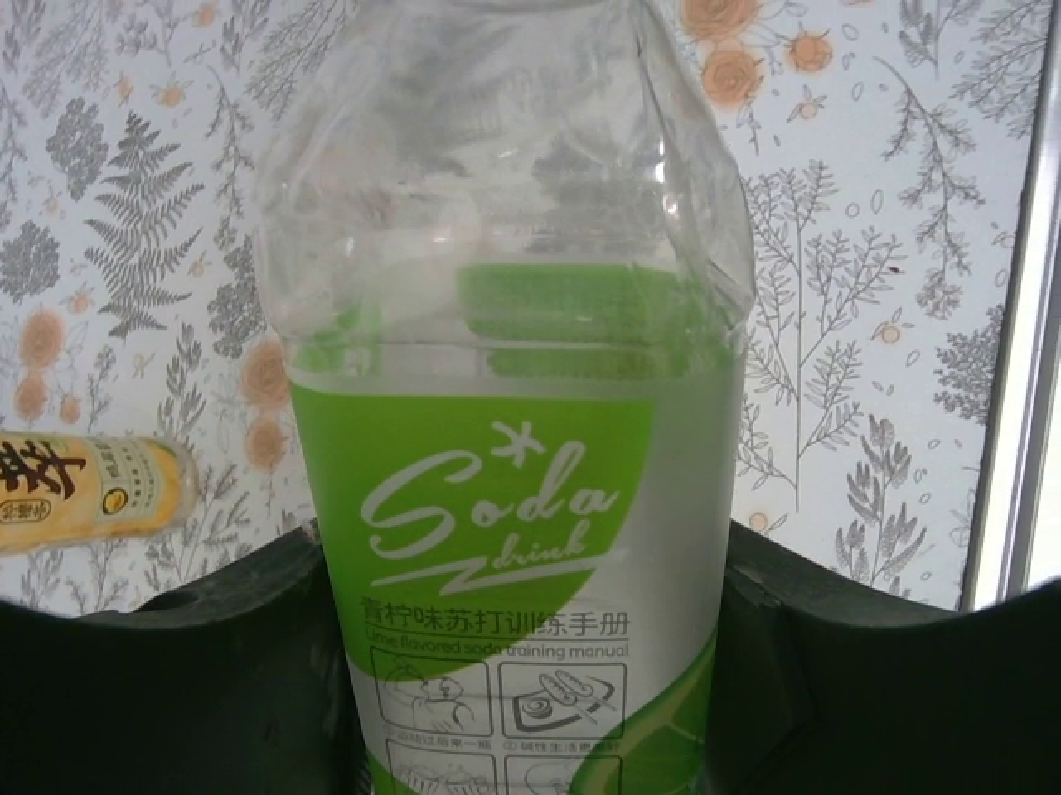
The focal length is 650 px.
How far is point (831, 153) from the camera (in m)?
0.32
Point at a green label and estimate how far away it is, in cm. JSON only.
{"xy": [506, 497], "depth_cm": 6.9}
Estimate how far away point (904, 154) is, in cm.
30.5
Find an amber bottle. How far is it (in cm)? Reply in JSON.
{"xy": [92, 487], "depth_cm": 33.2}
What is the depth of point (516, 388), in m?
0.07
